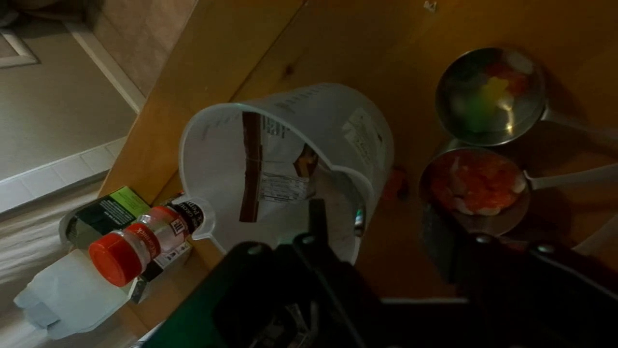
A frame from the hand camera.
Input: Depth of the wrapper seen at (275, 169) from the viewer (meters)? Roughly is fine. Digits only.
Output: 0.27
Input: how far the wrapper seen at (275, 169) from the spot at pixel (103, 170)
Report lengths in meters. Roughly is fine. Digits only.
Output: 1.43
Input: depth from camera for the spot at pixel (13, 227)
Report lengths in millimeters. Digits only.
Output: 1079
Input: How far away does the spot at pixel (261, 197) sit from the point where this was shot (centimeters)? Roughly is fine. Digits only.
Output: 28
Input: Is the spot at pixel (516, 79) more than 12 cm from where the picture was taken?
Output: Yep
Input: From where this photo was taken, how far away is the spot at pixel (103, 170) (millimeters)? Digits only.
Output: 1437
